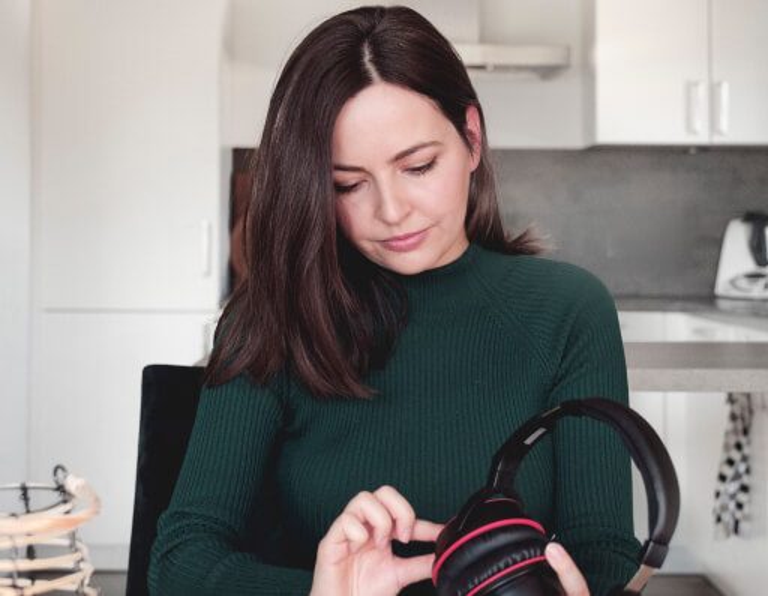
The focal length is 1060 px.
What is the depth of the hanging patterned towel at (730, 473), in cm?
281.2
